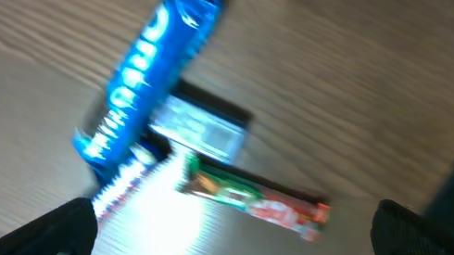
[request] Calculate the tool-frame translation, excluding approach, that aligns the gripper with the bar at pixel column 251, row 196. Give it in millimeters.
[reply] right 19 mm and down 119 mm
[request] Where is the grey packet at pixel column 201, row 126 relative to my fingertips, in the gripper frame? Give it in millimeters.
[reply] left 25 mm, down 56 mm and forward 155 mm
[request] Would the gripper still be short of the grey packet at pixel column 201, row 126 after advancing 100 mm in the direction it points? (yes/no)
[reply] yes
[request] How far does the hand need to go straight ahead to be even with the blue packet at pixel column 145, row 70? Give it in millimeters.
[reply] 152 mm
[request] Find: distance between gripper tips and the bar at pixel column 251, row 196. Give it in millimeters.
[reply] 184 mm
